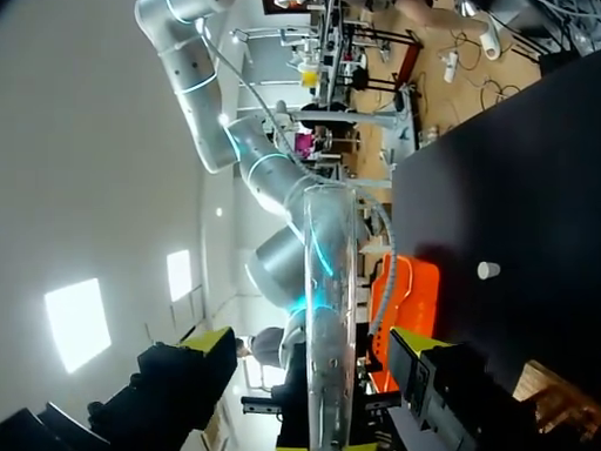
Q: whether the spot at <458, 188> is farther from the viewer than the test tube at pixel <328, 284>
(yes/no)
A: Yes.
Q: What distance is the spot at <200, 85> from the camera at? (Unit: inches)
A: 16.4 in.
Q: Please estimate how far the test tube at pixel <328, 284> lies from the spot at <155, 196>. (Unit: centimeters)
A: 291.9 cm.
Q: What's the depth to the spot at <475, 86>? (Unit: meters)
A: 1.033 m.
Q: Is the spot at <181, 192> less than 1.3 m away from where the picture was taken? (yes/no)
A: No.
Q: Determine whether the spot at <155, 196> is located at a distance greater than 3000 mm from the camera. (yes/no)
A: No.
